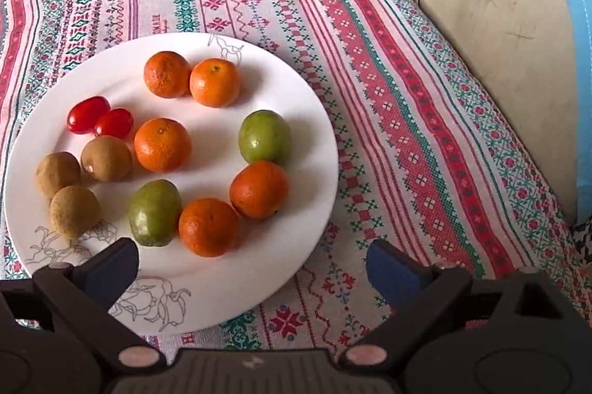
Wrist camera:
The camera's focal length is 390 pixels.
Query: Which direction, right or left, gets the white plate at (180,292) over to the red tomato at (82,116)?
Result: left
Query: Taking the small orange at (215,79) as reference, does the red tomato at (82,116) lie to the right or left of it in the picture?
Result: left
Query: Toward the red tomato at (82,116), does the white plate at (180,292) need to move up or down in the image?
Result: up
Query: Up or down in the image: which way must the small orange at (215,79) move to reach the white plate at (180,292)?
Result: down
